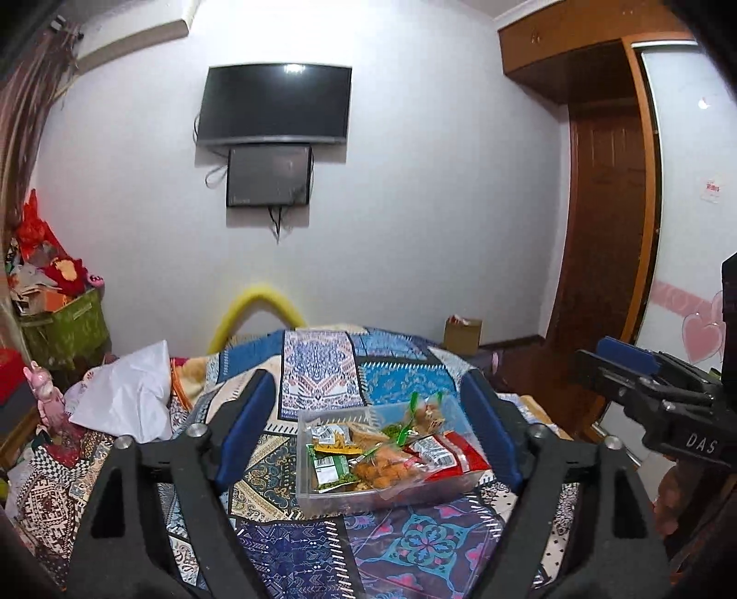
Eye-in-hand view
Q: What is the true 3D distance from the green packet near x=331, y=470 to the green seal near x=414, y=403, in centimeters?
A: Around 14.9 cm.
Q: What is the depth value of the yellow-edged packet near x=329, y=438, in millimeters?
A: Around 339 mm.
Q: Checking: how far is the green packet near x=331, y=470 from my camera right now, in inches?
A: Around 12.0 in.
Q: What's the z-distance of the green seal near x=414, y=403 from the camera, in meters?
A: Around 0.378 m.
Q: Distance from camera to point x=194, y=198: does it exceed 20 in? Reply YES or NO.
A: YES.
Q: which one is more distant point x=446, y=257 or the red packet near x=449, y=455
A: Point x=446, y=257.
